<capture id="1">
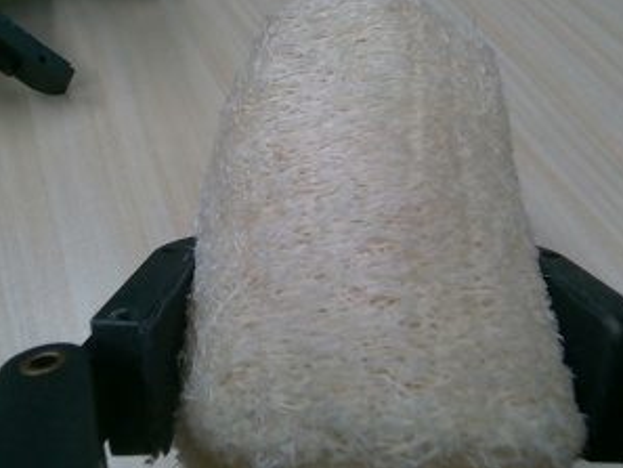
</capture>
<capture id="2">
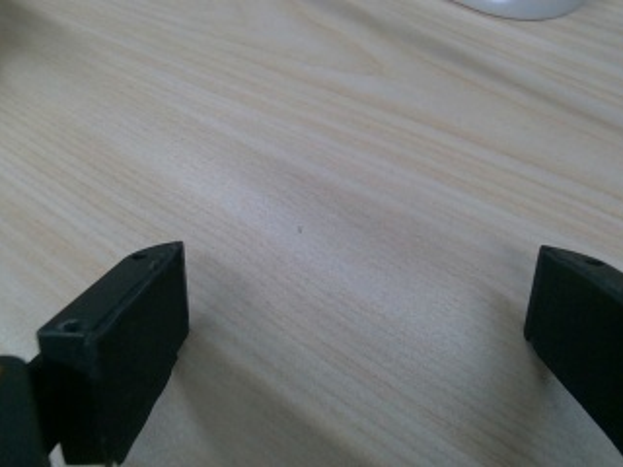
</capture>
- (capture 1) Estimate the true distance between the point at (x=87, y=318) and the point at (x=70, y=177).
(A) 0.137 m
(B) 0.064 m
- B
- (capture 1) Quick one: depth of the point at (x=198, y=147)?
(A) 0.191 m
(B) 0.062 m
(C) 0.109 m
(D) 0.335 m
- A
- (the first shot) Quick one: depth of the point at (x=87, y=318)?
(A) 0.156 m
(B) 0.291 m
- A
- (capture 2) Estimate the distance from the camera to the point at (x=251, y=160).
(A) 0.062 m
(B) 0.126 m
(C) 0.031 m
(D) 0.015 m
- B
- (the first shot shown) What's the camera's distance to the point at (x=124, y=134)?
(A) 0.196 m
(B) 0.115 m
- A
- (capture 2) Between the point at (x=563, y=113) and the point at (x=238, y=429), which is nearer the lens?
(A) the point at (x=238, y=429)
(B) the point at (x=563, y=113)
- A
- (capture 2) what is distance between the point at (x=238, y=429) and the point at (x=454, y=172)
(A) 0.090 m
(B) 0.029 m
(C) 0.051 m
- A
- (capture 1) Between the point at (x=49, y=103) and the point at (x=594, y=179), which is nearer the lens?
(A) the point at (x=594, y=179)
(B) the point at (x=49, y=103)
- A
